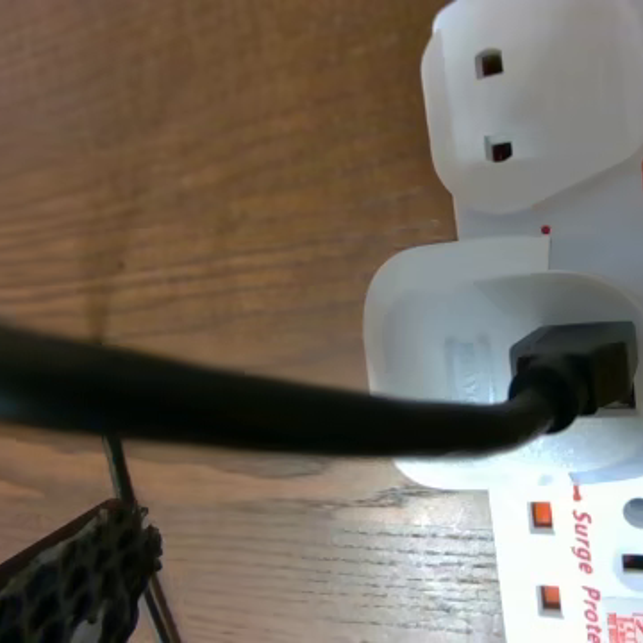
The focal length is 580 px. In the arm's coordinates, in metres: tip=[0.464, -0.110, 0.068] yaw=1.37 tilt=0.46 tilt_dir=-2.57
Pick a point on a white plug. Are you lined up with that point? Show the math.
White plug: pixel (533, 65)
Going straight down, the gripper lands at: (448, 480)
Offset right in the picture ≈ 0.012 m
Offset up in the picture ≈ 0.086 m
Picture right, in the arm's axes = (cos(yaw), sin(yaw)) = (cos(1.37), sin(1.37)) = (0.199, 0.980)
Picture up, in the arm's axes = (-sin(yaw), cos(yaw)) = (-0.980, 0.199)
Move = offset right × picture right + offset up × picture up = 0.012 × (0.199, 0.980) + 0.086 × (-0.980, 0.199) = (-0.082, 0.029) m
New position = tip + move = (0.464, -0.110) + (-0.082, 0.029) = (0.382, -0.081) m
Distance to move = √((-0.082)² + 0.029²) = 0.087 m
Lined up (within 0.02 m)? 0.087 ≥ 0.02, so no
